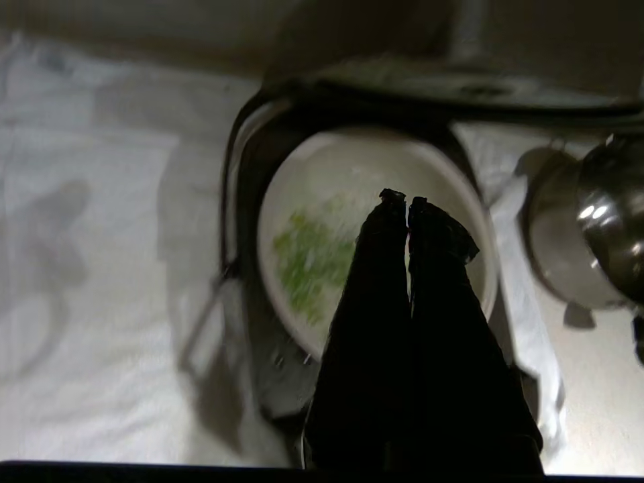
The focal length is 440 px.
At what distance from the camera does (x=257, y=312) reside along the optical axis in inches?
13.90

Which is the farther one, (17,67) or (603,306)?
(603,306)

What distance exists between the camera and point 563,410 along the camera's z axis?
0.634m

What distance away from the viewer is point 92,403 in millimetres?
430

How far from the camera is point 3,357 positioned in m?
0.418

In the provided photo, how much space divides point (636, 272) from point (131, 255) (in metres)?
0.752

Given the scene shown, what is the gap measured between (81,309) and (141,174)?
155 mm

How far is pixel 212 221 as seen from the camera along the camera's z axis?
51.4 cm

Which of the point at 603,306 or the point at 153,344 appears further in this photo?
the point at 603,306

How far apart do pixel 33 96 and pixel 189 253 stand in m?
0.223

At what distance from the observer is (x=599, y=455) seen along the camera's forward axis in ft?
2.090

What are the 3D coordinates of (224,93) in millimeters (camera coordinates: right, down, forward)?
(-118, -180, 545)

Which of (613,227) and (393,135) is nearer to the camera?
(393,135)

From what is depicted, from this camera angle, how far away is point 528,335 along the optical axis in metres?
0.647

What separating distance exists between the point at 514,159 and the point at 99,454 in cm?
70.4

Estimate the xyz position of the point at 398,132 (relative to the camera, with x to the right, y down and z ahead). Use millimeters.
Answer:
(77, -110, 438)

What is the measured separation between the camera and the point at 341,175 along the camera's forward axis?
43.8cm

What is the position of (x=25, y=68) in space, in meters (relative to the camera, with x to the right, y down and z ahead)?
(-0.303, -0.177, 0.475)

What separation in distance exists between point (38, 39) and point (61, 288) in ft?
0.845

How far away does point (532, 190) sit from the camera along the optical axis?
0.697 meters
